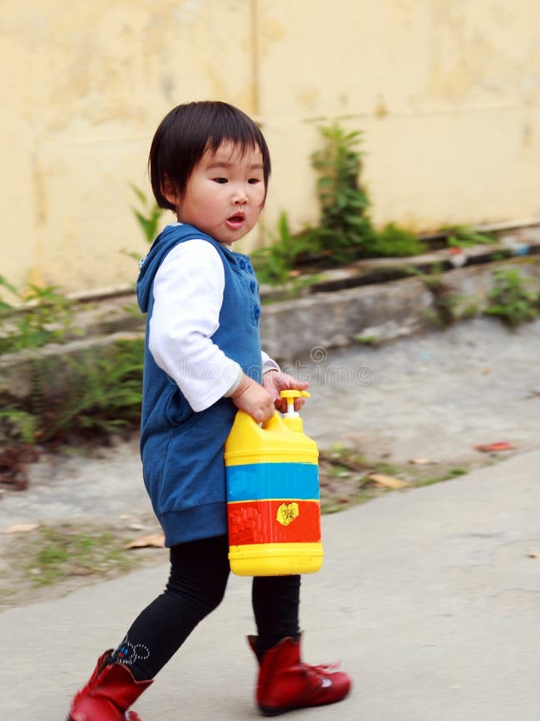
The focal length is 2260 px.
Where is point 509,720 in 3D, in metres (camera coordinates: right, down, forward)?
(0.54, 0.82, 5.13)

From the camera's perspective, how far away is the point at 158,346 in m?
4.76

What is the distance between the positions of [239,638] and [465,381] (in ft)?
17.0

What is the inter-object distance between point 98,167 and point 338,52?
222 cm

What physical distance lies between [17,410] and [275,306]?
7.11 ft

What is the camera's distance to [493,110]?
13712 millimetres

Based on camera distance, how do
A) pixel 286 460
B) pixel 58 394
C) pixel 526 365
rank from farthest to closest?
pixel 526 365 → pixel 58 394 → pixel 286 460

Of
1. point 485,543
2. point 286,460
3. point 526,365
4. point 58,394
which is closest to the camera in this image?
point 286,460

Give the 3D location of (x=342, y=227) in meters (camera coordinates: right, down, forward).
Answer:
(0.39, -0.72, 12.24)

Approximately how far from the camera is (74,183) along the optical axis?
1020 cm

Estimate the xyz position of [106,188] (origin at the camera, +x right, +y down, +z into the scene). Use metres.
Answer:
(-0.75, -0.79, 10.42)

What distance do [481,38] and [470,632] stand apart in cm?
790

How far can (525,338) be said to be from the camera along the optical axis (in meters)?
12.4

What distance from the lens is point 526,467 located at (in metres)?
8.79

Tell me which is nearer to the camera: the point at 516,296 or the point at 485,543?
the point at 485,543

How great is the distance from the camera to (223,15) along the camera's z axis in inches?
435

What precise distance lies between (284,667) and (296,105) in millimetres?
6792

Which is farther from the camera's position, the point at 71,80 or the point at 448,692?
the point at 71,80

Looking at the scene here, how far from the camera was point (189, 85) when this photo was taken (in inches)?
429

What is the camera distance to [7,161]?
383 inches

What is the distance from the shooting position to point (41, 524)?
773cm

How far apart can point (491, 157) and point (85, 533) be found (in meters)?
6.62

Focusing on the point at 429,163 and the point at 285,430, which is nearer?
the point at 285,430
